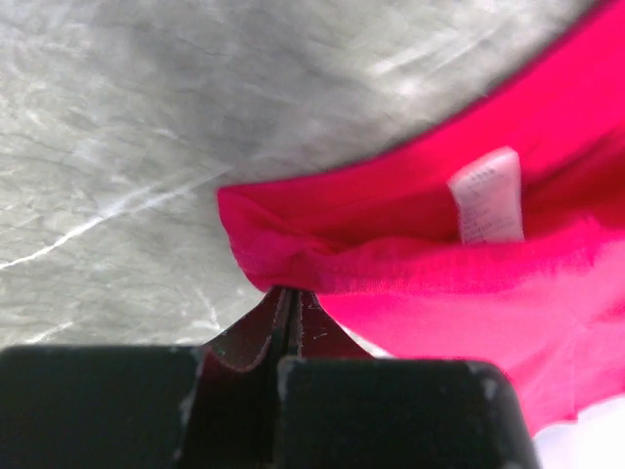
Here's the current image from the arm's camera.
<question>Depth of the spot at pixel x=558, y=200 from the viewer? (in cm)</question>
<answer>about 15.2 centimeters</answer>
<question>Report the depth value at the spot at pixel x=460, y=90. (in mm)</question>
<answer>about 116 millimeters</answer>
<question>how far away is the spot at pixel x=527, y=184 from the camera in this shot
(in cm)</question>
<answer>about 14.8 centimeters</answer>
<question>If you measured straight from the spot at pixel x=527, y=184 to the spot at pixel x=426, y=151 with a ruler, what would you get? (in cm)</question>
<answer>about 5.1 centimeters</answer>
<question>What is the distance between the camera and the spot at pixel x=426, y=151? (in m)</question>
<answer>about 0.127 meters</answer>
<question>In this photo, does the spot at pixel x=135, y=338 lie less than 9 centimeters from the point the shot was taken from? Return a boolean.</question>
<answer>false</answer>
